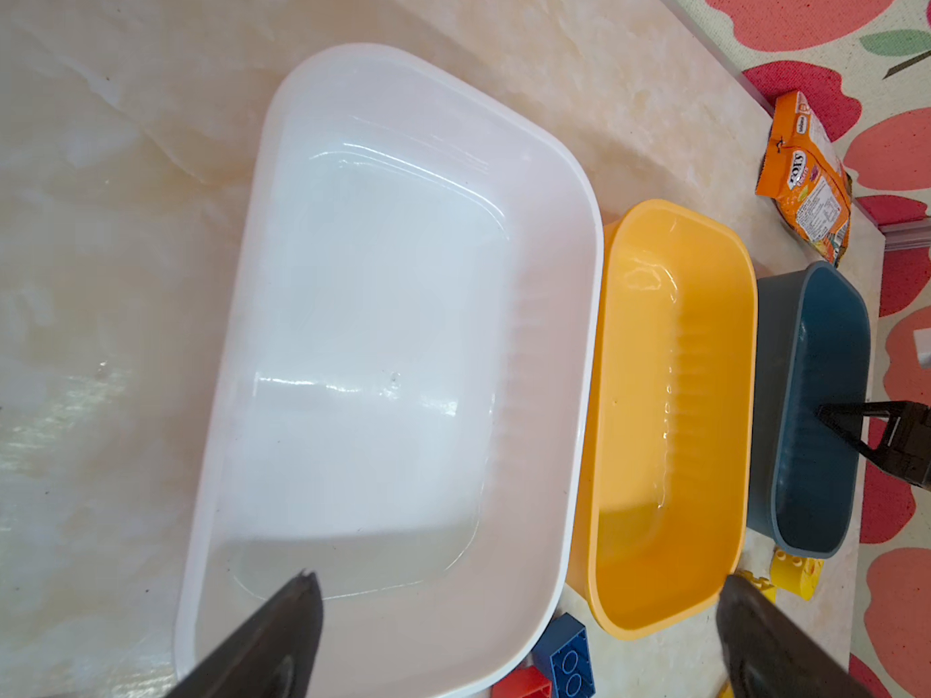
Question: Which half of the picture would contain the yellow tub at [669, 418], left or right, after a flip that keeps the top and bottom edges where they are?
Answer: left

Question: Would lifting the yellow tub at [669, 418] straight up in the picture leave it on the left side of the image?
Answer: no

